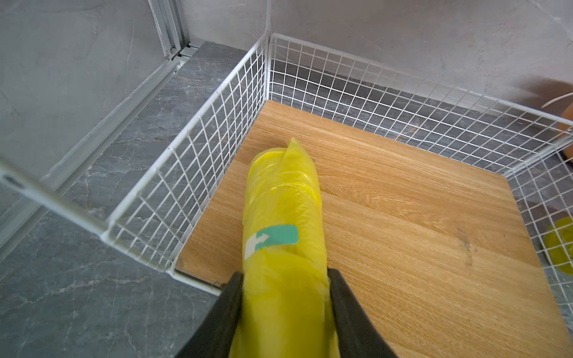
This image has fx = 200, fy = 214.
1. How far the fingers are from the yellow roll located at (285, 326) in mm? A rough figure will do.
About 29 millimetres.
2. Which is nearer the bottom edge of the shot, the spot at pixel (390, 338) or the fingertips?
The spot at pixel (390, 338).
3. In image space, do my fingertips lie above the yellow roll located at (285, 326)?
Yes.
